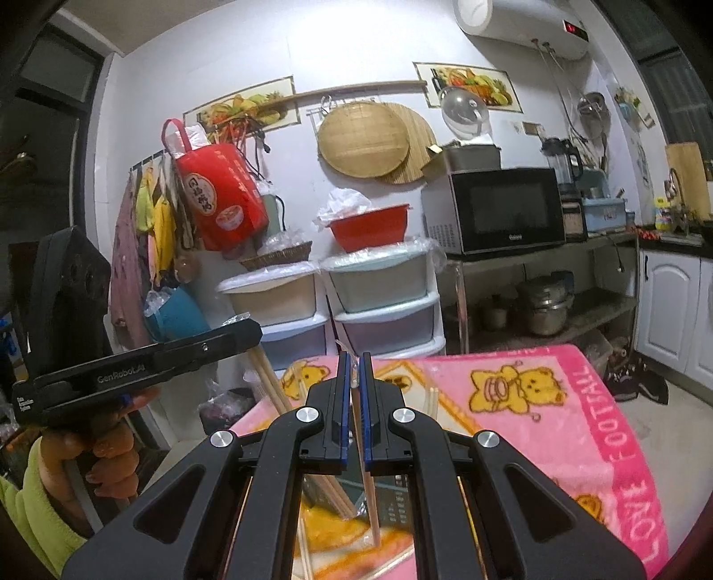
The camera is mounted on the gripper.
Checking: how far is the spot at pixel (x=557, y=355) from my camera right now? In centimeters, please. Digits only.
53.1
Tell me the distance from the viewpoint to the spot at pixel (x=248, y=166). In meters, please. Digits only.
1.035
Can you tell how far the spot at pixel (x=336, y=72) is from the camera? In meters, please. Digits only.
0.989
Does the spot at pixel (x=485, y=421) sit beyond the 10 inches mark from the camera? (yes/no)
yes
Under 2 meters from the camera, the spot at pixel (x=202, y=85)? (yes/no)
yes
